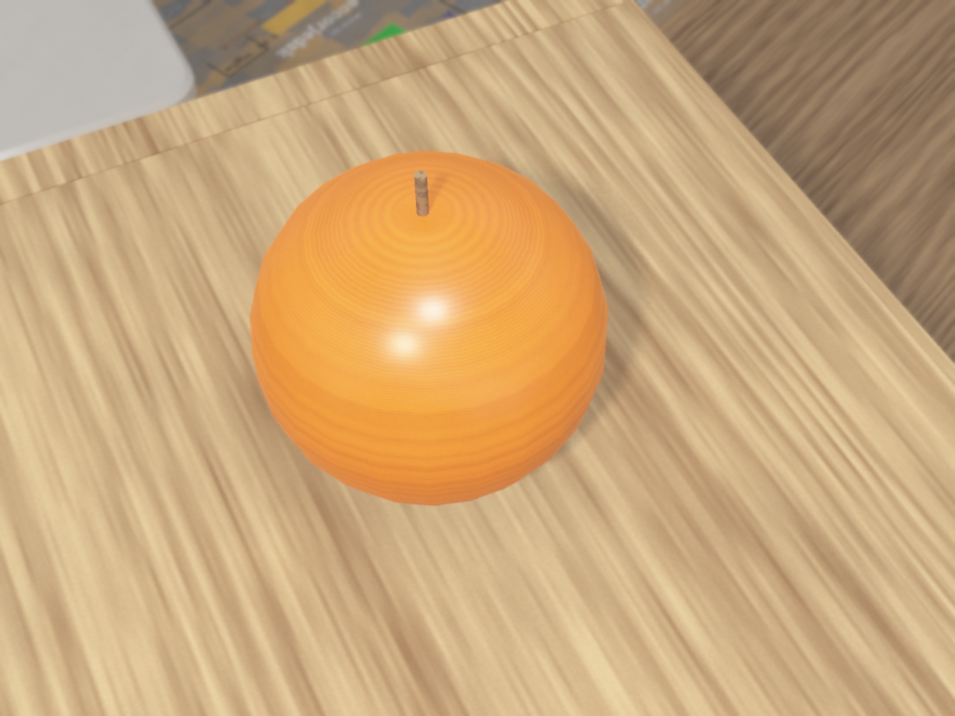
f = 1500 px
> What's the camera depth reading for the surface at (308, 593)?
0.323 m
> Depth estimate for the surface at (40, 117), please.
1.319 m
> More than 0.2 m between the camera and the surface at (570, 310)? (yes/no)
Yes
> how far between the surface at (570, 310) and the surface at (56, 625)
0.129 m
> Report the point-to-point distance between the surface at (308, 593) and the surface at (40, 117).
1.087 m
> Is the surface at (434, 245) farther from the camera than the surface at (922, 391), or is it the other way around?
The surface at (922, 391)
> What depth does the camera see the surface at (746, 709) at?
0.305 m
> Report the depth value at the surface at (56, 625).
0.320 m
